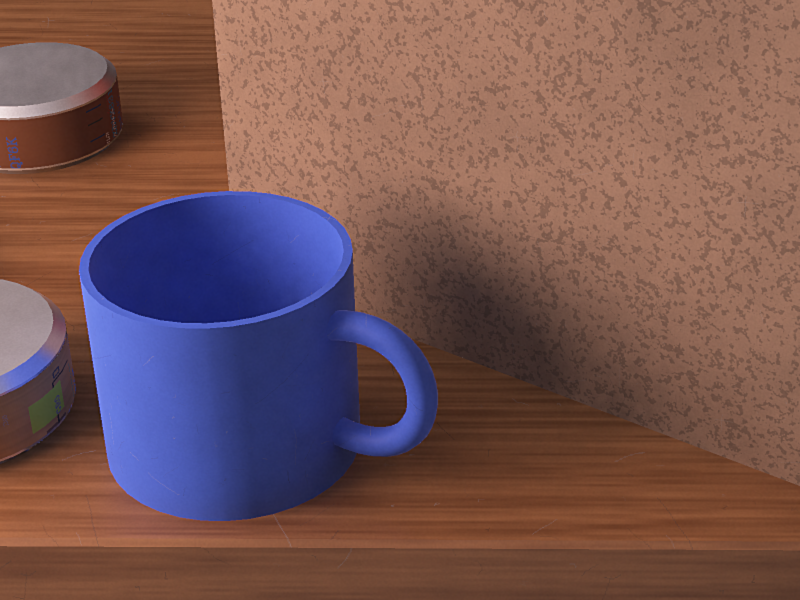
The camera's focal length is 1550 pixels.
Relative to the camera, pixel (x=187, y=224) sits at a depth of 553 mm.
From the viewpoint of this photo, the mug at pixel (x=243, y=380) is 488 mm away.
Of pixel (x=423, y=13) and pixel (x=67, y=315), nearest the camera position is pixel (x=423, y=13).
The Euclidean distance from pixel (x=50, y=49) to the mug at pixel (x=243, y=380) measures 347 mm.
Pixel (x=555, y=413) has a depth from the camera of 564 mm.
